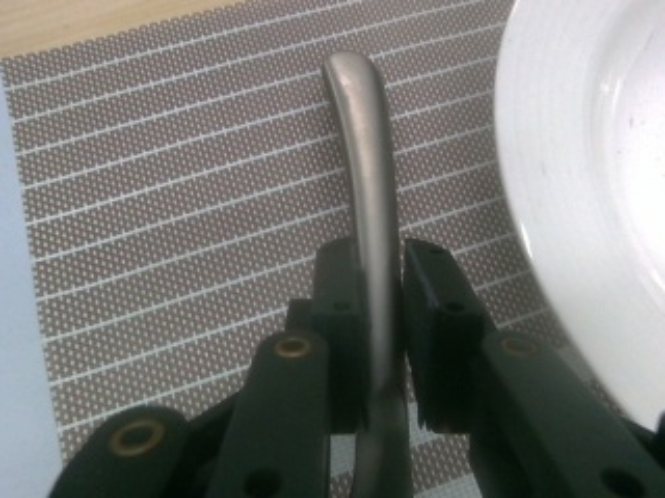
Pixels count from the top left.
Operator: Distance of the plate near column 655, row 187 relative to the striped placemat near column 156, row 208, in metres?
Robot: About 0.159 metres
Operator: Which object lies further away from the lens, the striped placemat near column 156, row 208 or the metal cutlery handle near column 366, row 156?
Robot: The striped placemat
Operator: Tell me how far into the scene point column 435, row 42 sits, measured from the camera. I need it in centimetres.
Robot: About 16.2 centimetres
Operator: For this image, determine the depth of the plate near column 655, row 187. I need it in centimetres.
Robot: About 14.1 centimetres
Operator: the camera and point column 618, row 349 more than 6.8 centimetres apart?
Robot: Yes
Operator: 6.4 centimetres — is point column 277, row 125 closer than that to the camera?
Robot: No
